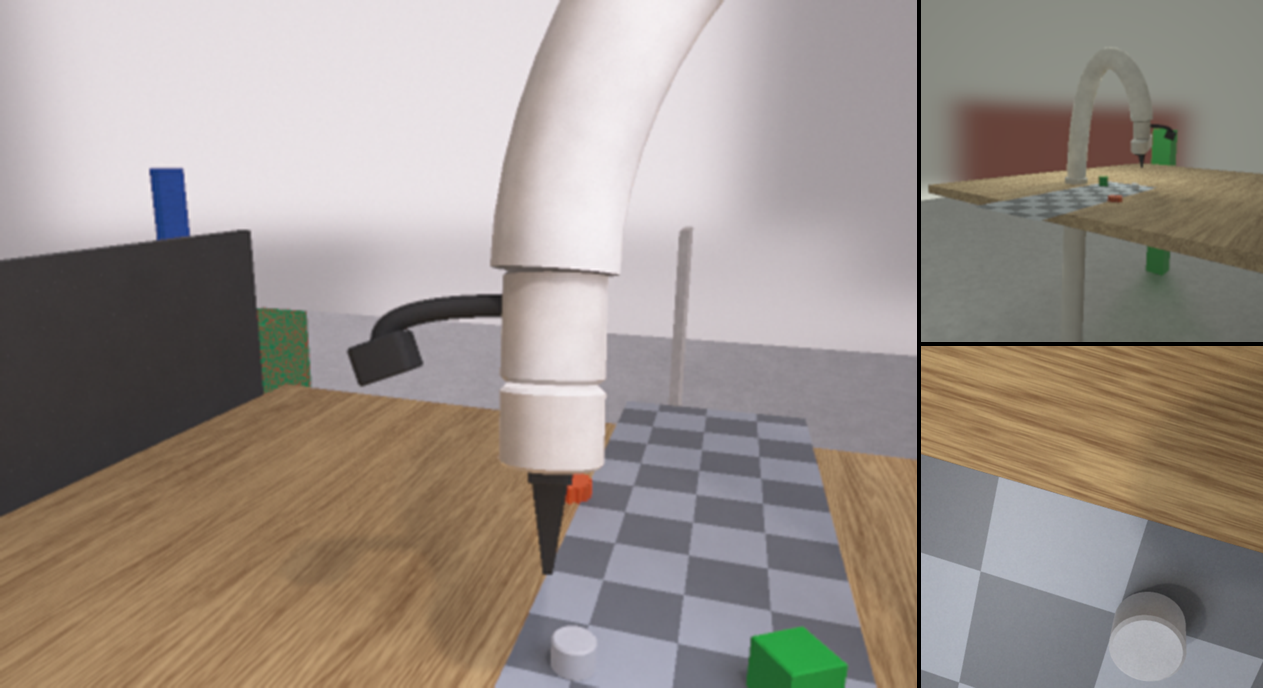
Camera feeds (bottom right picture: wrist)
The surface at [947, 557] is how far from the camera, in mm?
207 mm
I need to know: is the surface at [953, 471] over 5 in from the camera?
Yes
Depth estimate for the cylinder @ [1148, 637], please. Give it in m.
0.183 m
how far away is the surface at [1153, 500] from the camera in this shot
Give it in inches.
7.4 in
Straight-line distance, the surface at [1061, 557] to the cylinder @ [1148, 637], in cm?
4.4 cm
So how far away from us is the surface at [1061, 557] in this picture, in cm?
20.0 cm
